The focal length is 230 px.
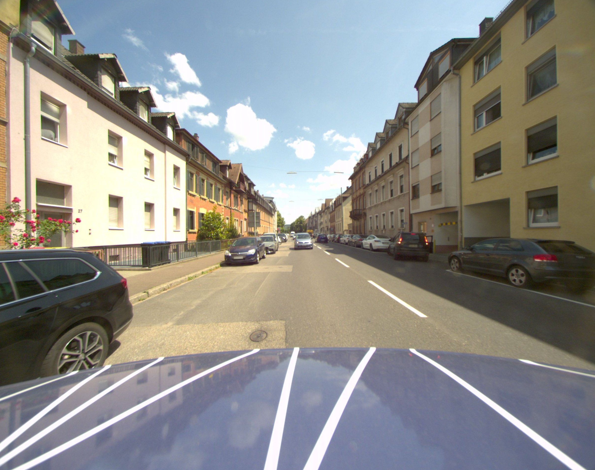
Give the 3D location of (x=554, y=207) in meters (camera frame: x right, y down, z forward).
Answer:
(10.34, -1.13, 9.12)

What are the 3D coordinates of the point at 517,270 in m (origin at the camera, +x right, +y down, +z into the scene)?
(6.42, 1.04, 6.62)

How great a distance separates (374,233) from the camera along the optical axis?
99.4 ft

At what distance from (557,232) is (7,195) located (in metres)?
19.3

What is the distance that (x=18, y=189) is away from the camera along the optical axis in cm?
724

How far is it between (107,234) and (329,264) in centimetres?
1082

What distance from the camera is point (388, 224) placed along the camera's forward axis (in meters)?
25.5

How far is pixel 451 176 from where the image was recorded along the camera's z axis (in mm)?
14486

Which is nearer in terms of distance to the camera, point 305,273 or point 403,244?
point 305,273

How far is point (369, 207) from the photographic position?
3220 cm

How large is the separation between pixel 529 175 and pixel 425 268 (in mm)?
5874

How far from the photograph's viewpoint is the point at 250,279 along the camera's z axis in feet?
27.9

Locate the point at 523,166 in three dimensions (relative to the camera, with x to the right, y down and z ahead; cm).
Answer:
(1011, -306, 1015)

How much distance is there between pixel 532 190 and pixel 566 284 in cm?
627

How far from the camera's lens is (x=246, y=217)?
37.2m

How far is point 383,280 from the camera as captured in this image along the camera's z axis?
7.83m

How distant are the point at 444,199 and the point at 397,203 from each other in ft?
27.4

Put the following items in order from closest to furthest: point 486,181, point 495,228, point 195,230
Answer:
point 486,181
point 495,228
point 195,230

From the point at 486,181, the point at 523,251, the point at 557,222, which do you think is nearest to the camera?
the point at 523,251

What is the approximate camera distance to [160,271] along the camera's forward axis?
9.75 metres

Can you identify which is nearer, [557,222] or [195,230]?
[557,222]

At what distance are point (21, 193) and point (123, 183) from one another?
4.50m

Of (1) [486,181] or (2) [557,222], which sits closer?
(2) [557,222]
